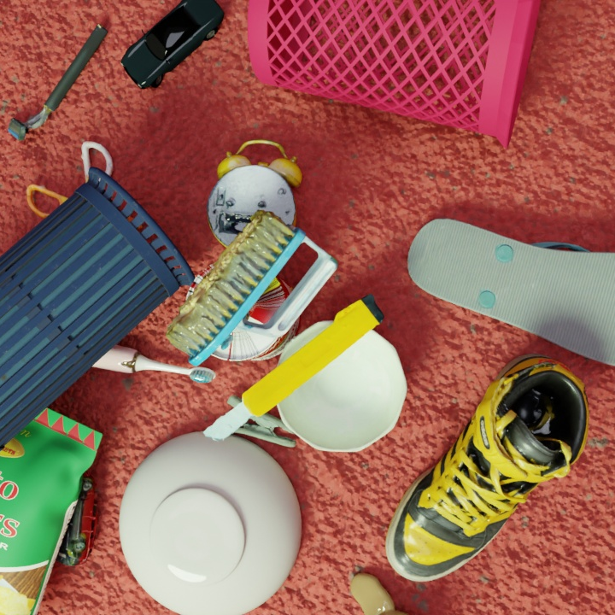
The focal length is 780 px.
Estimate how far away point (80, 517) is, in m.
0.741
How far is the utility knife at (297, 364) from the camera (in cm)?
68.1
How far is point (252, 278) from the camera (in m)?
0.591
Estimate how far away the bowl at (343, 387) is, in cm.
71.4
